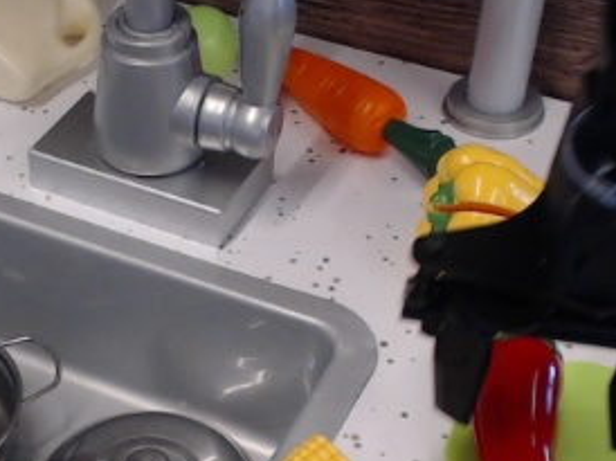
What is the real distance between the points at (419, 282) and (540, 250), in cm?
3.5
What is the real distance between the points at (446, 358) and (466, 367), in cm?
0.7
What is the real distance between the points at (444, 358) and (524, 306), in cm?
2.8
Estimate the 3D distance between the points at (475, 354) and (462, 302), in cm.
1.6
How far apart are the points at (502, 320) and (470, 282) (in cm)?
1.6
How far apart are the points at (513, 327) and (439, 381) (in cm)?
2.8
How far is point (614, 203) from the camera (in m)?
0.341
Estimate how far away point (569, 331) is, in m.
0.400
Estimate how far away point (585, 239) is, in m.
0.361
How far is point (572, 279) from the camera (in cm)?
37.4
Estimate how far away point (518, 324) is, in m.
0.401
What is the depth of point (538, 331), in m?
0.402
